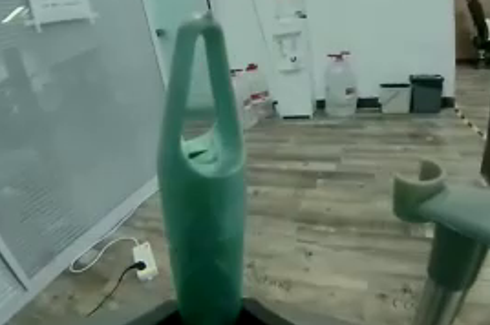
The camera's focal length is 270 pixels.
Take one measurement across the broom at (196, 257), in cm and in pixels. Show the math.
Real size: about 2.4 cm
Endpoints: (170, 258), (241, 257)
Apparent size = sqrt((241 - 170)^2 + (258 - 257)^2) = 71 px
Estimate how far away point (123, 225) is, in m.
1.406
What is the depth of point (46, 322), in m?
0.874
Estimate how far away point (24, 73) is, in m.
0.982
